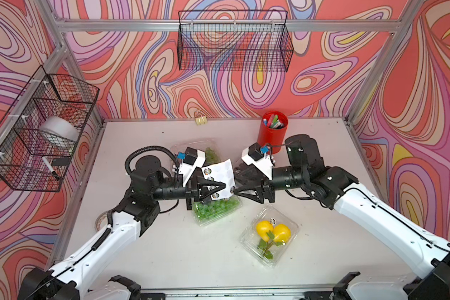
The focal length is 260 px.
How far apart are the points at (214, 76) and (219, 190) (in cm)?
58.6
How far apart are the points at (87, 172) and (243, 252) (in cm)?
69.9
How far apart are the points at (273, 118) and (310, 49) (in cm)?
29.3
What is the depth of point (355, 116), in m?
1.227
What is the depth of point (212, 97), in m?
1.185
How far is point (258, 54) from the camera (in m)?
1.028
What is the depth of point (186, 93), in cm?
115.8
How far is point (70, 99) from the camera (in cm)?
101.6
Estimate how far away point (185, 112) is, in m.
1.244
